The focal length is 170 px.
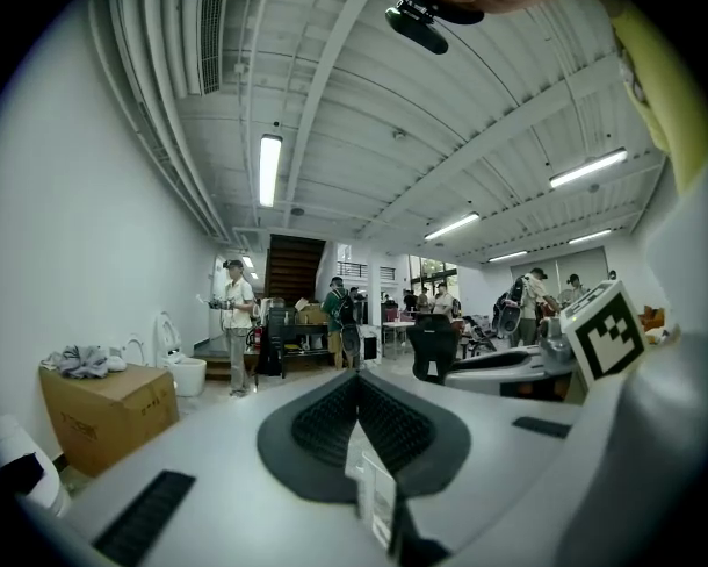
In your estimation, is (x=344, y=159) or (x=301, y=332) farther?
(x=301, y=332)

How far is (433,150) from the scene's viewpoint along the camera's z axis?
65.88 inches

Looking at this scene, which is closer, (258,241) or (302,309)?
(302,309)

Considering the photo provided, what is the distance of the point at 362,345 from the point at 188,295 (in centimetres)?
323.4

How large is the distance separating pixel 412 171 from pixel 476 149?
846 mm

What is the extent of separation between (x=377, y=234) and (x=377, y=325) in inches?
81.77

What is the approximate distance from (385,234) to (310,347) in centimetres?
295.7

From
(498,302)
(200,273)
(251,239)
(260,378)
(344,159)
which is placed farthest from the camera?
(498,302)

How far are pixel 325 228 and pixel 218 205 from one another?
6.990ft

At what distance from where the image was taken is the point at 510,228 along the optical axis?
128.59 inches

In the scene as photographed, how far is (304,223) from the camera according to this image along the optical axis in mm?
3440

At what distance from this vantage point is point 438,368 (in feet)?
5.150

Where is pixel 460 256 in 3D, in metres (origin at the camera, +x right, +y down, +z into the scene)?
(3.341, -0.868, 5.030)

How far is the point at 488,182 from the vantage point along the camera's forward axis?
2045mm

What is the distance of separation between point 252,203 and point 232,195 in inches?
14.24

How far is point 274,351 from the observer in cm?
274.4

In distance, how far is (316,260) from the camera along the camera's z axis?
443.8 centimetres

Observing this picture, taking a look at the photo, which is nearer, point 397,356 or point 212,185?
point 212,185

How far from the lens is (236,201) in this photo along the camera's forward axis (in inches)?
97.97

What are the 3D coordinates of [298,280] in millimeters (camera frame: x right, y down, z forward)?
(-1483, -80, 4608)

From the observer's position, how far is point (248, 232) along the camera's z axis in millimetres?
3471

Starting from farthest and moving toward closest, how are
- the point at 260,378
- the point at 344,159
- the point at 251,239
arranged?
the point at 251,239 > the point at 260,378 > the point at 344,159

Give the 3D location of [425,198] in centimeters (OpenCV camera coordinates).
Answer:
(116.6, -140.0, 260.7)
